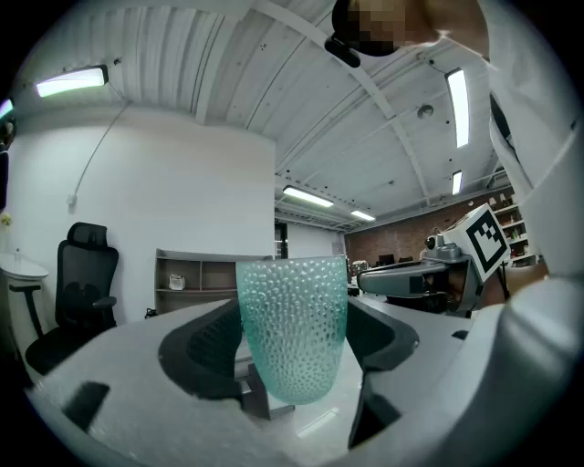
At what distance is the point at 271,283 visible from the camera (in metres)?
0.073

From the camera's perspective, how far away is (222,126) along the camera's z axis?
4.182 ft

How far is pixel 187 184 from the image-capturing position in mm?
986

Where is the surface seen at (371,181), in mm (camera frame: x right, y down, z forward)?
(1774, -1144, 2750)

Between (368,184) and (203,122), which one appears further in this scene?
(368,184)

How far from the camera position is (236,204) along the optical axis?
1224 mm

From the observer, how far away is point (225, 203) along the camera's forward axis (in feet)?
3.815

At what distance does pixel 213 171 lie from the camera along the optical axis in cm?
114.7

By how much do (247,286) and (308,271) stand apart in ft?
0.121

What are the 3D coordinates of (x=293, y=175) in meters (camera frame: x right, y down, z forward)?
(0.011, -1.122, 2.580)

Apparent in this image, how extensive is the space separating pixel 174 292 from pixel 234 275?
1.578 feet

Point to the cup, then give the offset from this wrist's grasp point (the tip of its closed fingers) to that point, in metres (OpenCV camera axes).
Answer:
(293,327), offset (-0.008, 0.003, -0.038)

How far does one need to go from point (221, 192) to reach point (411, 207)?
17.849 feet

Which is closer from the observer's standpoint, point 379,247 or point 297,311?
point 297,311

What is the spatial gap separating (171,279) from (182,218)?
1.591 ft

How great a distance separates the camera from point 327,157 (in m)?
2.118

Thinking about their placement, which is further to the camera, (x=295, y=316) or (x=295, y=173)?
(x=295, y=173)

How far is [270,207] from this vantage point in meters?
1.435
